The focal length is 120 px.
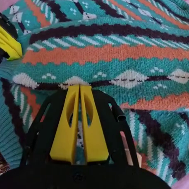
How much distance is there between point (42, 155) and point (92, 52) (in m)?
0.13

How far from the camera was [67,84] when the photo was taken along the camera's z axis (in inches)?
5.38

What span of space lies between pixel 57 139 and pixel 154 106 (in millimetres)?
108

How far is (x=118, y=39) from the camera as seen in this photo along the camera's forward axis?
0.508 ft

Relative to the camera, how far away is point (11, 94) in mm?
143

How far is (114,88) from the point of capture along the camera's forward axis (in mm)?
134

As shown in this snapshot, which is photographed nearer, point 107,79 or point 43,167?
point 43,167

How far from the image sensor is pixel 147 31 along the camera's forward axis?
0.17 metres

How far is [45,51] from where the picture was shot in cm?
14.5

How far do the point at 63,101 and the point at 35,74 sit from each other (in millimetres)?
74

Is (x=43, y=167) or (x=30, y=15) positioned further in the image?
(x=30, y=15)

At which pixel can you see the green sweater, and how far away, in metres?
[112, 7], 0.197 metres

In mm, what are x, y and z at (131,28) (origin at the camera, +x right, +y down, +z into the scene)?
(62, -104, 164)

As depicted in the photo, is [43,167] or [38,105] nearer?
[43,167]

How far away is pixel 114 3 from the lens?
21.3cm

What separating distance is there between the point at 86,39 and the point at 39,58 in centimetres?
7.3

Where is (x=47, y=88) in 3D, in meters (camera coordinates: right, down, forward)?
(-0.058, -0.007, 0.135)

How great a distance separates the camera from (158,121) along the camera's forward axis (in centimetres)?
12.7
